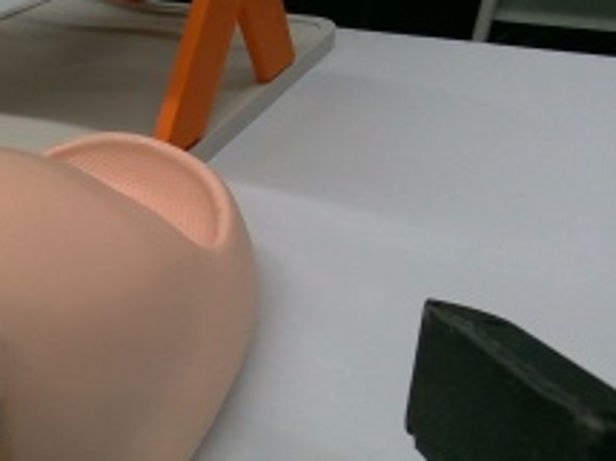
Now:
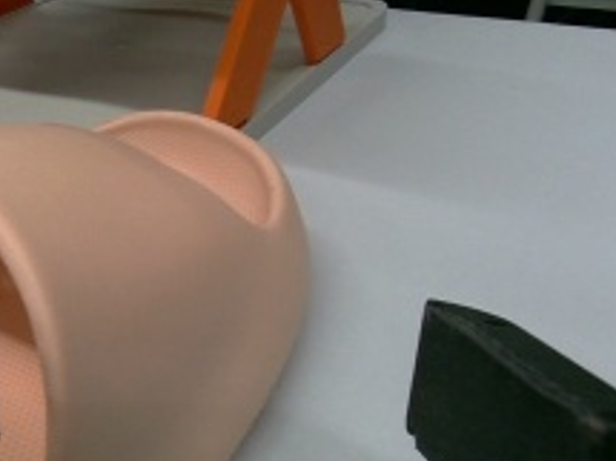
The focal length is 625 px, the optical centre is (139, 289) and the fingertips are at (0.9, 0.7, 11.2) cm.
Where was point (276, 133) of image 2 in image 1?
[226, 153]
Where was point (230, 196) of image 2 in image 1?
[177, 218]
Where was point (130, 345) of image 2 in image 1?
[80, 365]
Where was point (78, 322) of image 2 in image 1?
[26, 347]
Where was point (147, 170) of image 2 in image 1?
[94, 195]
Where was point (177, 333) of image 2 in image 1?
[126, 353]
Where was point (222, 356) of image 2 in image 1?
[172, 372]
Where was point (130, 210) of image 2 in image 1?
[75, 237]
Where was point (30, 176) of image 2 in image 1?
out of view
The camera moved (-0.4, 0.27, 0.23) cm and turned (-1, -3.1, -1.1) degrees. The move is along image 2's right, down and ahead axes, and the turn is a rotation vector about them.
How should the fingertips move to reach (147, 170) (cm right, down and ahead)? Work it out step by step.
In image 1: (94, 195)
Lens distortion: small
With the camera's turn undone = (94, 195) rotated by (1, 3.1, 1.1) degrees = (130, 184)
Shift in x = 130 - 147 = -17 px
Pixels from centre = 130 - 139 = -9 px
Depth = (focal length · move right - pixels from centre · move ahead) / shift = (625 · (-0.4) - (-9) · 0.23) / (-17) = (-250 - (-2.07)) / (-17) = -247.93 / (-17) = 14.6 cm
Right of the camera = (x - centre x) · depth / focal length = (147 - 139) · 14.6 / 625 = 0.2 cm
Down from the camera = (y - centre y) · depth / focal length = (170 - 289) · 14.6 / 625 = -2.8 cm
Offset = (right, down, depth) - fingertips = (0.2, -2.8, 14.6) - (0.9, 0.7, 11.2) = (-0.7, -3.5, 3.4) cm
Would the fingertips close on that exact spot? no
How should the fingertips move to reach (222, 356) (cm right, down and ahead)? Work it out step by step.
In image 1: (172, 372)
Lens distortion: small
With the camera's turn undone = (172, 372) rotated by (1, 3.1, 1.1) degrees = (204, 362)
Shift in x = 204 - 222 = -18 px
Pixels from centre = 204 - 139 = 65 px
Depth = (focal length · move right - pixels from centre · move ahead) / shift = (625 · (-0.4) - 65 · 0.23) / (-18) = (-250 - 14.95) / (-18) = -264.95 / (-18) = 14.7 cm
Right of the camera = (x - centre x) · depth / focal length = (222 - 139) · 14.7 / 625 = 2.0 cm
Down from the camera = (y - centre y) · depth / focal length = (356 - 289) · 14.7 / 625 = 1.6 cm
Offset = (right, down, depth) - fingertips = (2.0, 1.6, 14.7) - (0.9, 0.7, 11.2) = (1.1, 0.9, 3.5) cm
Would the fingertips close on that exact spot? no
